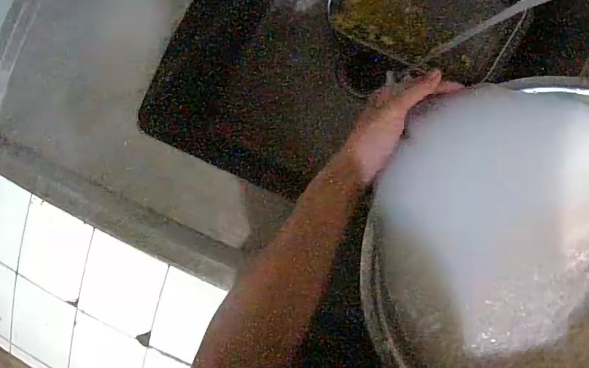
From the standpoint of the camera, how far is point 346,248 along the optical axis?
41.3 centimetres

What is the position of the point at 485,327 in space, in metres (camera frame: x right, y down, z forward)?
(0.190, 0.145, 0.407)

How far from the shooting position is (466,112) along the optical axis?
41.5cm

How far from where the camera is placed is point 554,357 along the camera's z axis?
1.259 ft

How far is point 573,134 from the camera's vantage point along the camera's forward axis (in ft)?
1.28

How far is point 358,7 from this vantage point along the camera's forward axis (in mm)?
725

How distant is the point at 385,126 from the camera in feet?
1.39

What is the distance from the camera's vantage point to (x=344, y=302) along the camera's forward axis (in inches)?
15.83

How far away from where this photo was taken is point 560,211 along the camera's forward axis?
39.4 centimetres

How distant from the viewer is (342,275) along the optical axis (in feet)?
1.34
